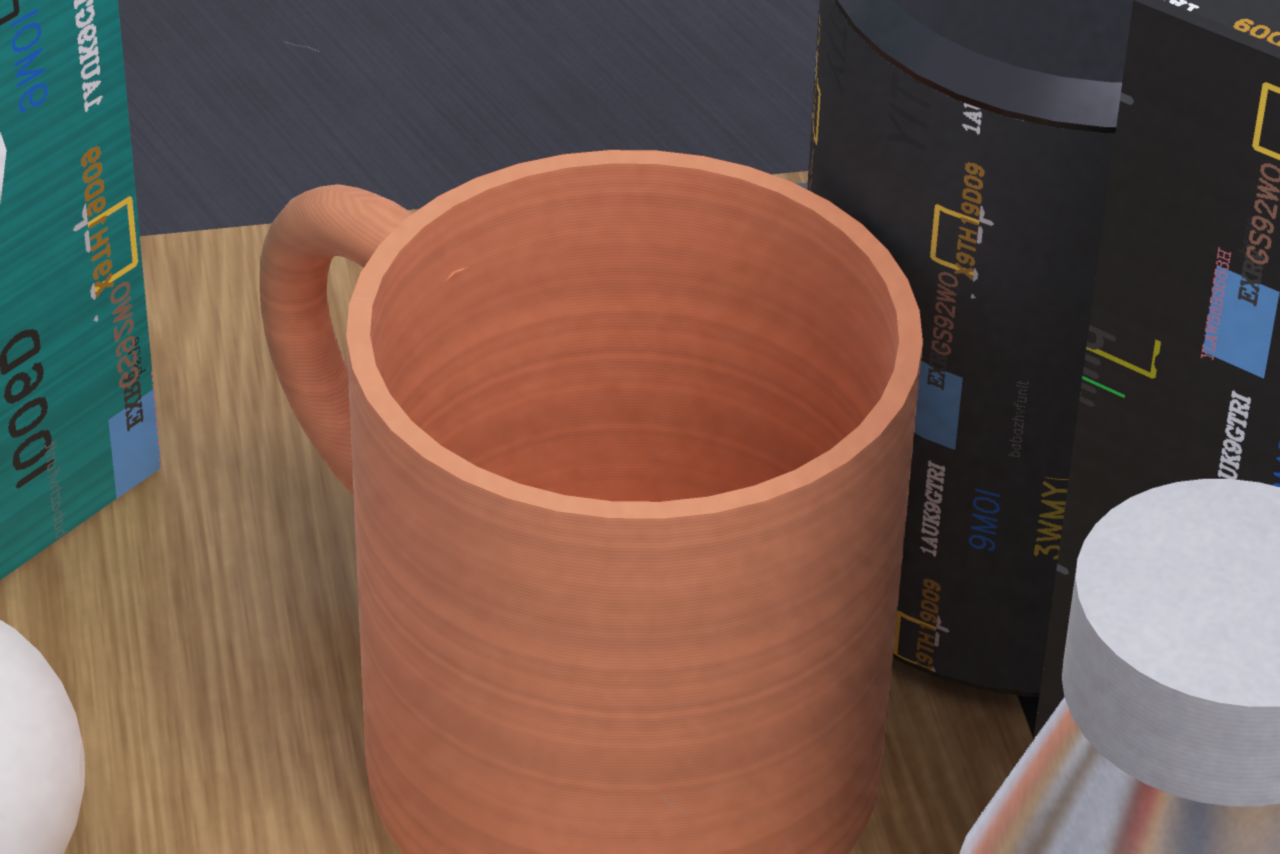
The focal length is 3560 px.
### Which sits further from the lens, the spot at column 524, row 98 or the spot at column 46, row 722?
The spot at column 524, row 98.

### Work out how far the mug located at column 612, row 391 is from the camera's viewpoint. Roughly is fine.
~51 cm.

### How far into the scene is the spot at column 844, row 473, counting from the camera? Roughly is fine.
~44 cm.

### Depth reading at the spot at column 550, row 366? Roughly is fine.
~50 cm.

### depth from camera for the spot at column 521, row 349
Roughly is fine.
~50 cm.

### Checking: how far is the spot at column 994, row 161 from my camera right now? Roughly is fine.
~45 cm.

### Depth of the spot at column 10, row 492 from the viewer? Roughly is fine.
~52 cm.

### If I drew a straight line from the mug located at column 612, row 391 to the spot at column 46, row 722, how long would it be? Roughly is fine.
~10 cm.

